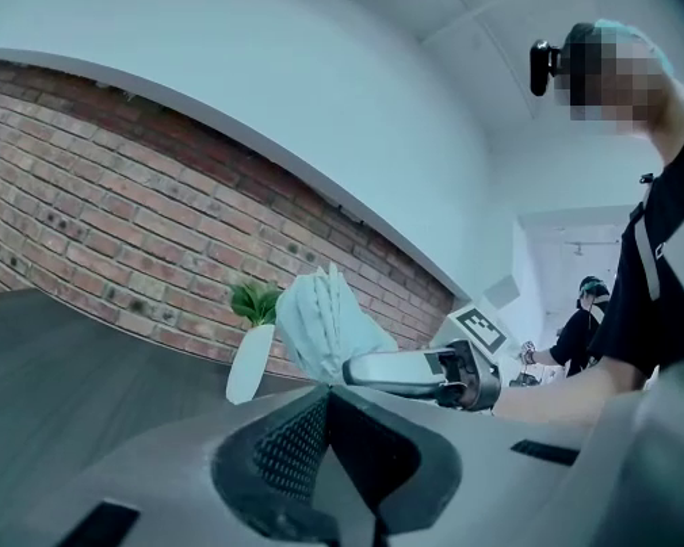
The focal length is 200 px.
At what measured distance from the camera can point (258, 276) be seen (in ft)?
2.130

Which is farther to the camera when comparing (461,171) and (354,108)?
(461,171)

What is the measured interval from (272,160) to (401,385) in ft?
2.379

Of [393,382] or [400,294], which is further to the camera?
[400,294]

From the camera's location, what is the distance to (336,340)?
16.8cm

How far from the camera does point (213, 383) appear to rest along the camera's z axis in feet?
1.405

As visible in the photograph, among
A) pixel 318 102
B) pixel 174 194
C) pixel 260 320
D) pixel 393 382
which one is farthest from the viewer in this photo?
pixel 318 102

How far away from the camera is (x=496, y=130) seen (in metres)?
1.579

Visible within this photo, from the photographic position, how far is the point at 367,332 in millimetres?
193

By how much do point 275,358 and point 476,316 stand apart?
2.180 feet

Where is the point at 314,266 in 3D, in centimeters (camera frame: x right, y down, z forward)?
(-10.2, -2.9, 76.7)

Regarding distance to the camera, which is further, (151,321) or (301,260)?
(301,260)

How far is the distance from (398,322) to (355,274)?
1.265 ft

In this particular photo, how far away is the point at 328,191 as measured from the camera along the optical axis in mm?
709

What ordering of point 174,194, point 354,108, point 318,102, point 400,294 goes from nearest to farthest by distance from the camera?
point 174,194 < point 318,102 < point 354,108 < point 400,294

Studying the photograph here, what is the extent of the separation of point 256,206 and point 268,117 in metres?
0.289

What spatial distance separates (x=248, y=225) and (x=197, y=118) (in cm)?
39.7

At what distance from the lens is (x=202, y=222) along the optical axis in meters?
0.550

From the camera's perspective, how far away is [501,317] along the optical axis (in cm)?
149.5

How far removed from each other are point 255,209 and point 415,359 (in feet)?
2.196

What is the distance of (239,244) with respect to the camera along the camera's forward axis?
61.5 centimetres

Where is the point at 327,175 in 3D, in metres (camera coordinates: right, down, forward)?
(-0.046, -0.321, 0.635)

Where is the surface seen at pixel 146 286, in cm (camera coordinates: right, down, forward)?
(-56.9, 2.8, 45.4)
